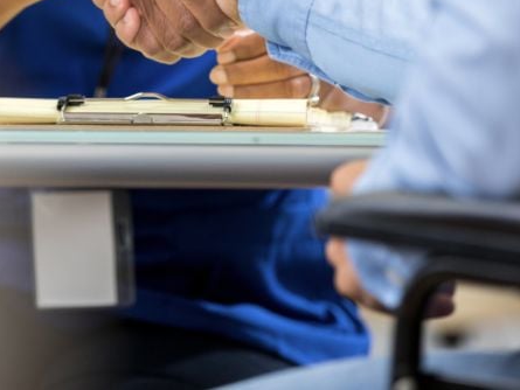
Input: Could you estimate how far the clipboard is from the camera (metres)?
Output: The depth is 1.34 metres.
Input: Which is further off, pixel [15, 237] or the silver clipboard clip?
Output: Pixel [15, 237] is the farther one.
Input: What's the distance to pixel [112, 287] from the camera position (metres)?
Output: Estimated at 1.42 metres.
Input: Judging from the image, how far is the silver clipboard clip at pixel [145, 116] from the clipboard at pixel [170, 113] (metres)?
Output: I get 0.02 metres.
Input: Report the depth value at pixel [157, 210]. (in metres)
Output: The depth is 1.60 metres.
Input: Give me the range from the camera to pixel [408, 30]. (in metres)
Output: Roughly 1.27 metres from the viewpoint.
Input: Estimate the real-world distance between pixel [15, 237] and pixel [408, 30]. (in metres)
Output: About 0.43 metres.
